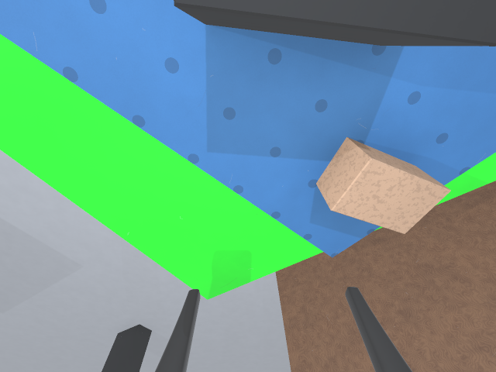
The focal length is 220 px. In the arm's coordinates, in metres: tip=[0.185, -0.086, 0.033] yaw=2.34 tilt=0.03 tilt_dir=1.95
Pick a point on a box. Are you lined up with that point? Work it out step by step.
Box: at (378, 187)
Going straight down, the gripper lands at: (258, 182)
Offset right in the picture ≈ 0.082 m
Offset up in the picture ≈ 0.017 m, ignoring height (the point only appears below the landing spot because of the viewpoint)
Picture right, in the arm's axes = (cos(yaw), sin(yaw)) = (cos(2.34), sin(2.34)) = (-0.696, 0.718)
Picture up, in the arm's axes = (-sin(yaw), cos(yaw)) = (-0.718, -0.696)
Move = offset right × picture right + offset up × picture up = 0.082 × (-0.696, 0.718) + 0.017 × (-0.718, -0.696) = (-0.069, 0.047) m
Goal = tip + move = (0.185, -0.086) + (-0.069, 0.047) = (0.116, -0.039) m
Distance to move = √((-0.069)² + 0.047²) = 0.083 m
Lined up (within 0.02 m)? 0.083 ≥ 0.02, so no
